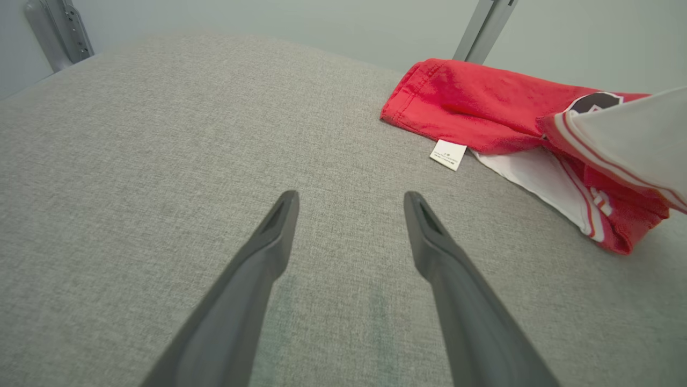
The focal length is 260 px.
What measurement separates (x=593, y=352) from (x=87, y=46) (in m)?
1.082

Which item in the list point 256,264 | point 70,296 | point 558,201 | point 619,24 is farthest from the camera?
point 619,24

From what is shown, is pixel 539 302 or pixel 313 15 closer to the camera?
pixel 539 302

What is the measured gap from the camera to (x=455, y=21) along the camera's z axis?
1.884ft

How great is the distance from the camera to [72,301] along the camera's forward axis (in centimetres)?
11.2

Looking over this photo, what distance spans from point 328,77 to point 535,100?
0.220 m

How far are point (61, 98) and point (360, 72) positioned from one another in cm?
29.6

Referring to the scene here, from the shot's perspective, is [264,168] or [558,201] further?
[558,201]

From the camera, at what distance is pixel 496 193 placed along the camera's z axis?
21.4cm

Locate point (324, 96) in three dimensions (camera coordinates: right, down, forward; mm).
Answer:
(-20, -91, 266)

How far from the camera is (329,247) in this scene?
6.08 inches

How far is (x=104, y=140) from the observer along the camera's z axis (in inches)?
6.84

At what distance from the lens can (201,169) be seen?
0.172m

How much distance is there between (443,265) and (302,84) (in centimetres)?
24.9

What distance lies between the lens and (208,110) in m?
0.214

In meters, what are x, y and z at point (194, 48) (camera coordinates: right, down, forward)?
(-0.174, -0.159, 0.296)

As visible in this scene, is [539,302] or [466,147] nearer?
[539,302]

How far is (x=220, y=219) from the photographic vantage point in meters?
0.152

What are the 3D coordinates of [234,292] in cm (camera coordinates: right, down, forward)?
(-2.7, 2.7, 6.4)

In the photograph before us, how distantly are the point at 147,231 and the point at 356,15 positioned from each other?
0.623 metres

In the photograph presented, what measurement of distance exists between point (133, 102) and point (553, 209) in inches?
14.12

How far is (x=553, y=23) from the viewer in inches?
21.80

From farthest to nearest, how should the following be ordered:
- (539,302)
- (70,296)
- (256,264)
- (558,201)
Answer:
(558,201)
(539,302)
(70,296)
(256,264)
